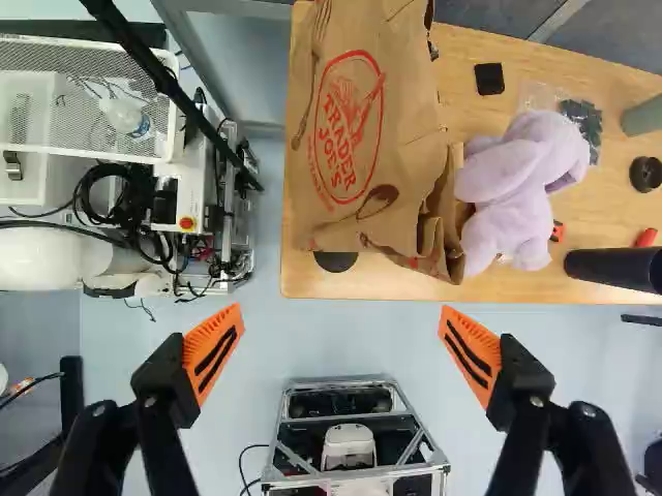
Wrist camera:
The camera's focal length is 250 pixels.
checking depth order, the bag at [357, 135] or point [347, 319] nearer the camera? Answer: I'd say the bag at [357, 135].
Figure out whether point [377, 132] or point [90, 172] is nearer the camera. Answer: Point [377, 132] sits closer.
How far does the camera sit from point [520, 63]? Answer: 55.0 centimetres.
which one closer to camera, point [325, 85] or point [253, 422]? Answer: Looks like point [325, 85].
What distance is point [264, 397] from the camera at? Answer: Looks like 120.8 centimetres.
